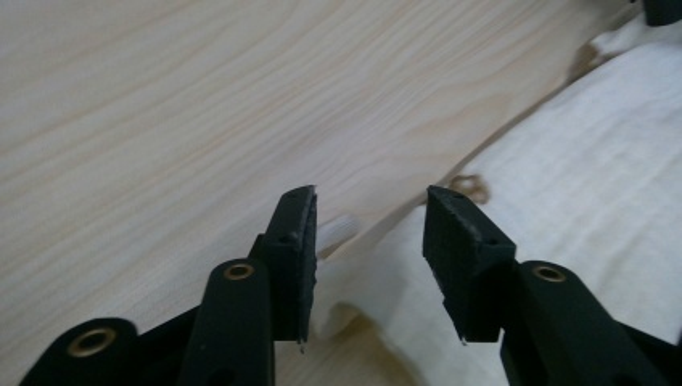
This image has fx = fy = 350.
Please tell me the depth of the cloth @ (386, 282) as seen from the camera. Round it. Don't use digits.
six inches
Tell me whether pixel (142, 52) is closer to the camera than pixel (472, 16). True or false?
true
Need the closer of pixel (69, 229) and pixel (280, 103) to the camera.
pixel (69, 229)
